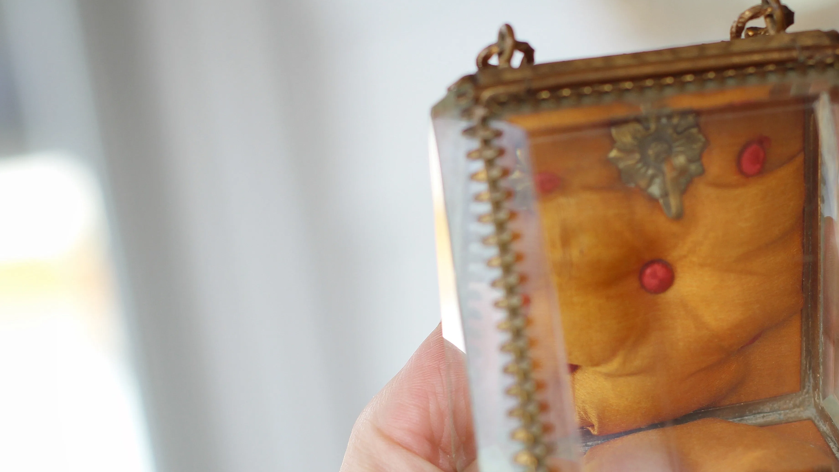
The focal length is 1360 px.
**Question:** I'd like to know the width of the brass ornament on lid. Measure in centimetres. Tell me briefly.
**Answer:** Roughly 1.7 centimeters.

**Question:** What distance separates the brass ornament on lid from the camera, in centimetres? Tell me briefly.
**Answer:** Around 22.0 centimeters.

